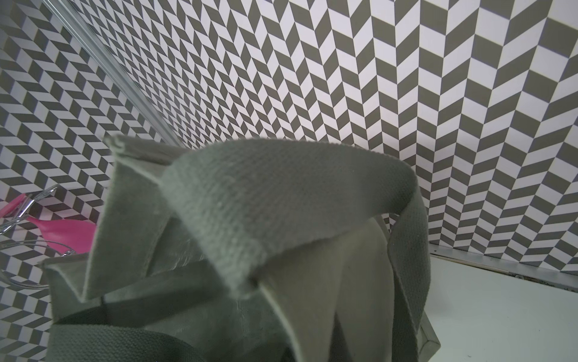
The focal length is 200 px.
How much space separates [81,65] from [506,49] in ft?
2.633

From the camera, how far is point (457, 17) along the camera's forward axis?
0.630ft

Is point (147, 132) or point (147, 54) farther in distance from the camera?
point (147, 132)

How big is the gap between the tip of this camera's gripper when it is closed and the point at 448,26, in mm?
268

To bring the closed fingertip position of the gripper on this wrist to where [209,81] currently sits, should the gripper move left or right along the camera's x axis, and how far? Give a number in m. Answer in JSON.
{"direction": "left", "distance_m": 0.172}

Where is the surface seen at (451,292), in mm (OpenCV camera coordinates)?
(281, 179, 359)

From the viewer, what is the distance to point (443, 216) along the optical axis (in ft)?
1.129

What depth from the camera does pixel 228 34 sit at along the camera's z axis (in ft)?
1.045

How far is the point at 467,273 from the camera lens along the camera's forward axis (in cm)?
37.1

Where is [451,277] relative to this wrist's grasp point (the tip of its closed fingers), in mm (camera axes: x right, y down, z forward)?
(292, 109, 280)

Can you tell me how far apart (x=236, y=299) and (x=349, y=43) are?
27.9 centimetres

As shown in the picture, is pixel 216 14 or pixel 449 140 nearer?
pixel 449 140

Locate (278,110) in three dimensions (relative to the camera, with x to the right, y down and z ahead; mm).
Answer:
(-27, -127, 375)

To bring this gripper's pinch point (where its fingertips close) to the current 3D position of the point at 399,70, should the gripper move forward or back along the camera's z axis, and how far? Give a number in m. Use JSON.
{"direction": "forward", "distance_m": 0.147}

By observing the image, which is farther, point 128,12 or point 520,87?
point 128,12

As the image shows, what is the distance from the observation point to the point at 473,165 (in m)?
0.268

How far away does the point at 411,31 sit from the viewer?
215 millimetres

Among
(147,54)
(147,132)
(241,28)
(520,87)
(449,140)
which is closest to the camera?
(520,87)

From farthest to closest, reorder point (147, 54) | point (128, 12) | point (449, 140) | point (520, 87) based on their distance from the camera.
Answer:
point (147, 54)
point (128, 12)
point (449, 140)
point (520, 87)

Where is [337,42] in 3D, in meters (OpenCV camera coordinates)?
(0.055, -0.166, 0.256)

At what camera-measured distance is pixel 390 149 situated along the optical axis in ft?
1.026

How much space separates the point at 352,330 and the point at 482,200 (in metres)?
0.336

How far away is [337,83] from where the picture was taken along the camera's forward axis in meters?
0.289

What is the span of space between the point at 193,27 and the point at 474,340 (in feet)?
2.127

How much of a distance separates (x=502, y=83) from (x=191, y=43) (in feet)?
1.486

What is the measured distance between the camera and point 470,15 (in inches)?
7.35

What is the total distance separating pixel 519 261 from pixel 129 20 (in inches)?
32.31
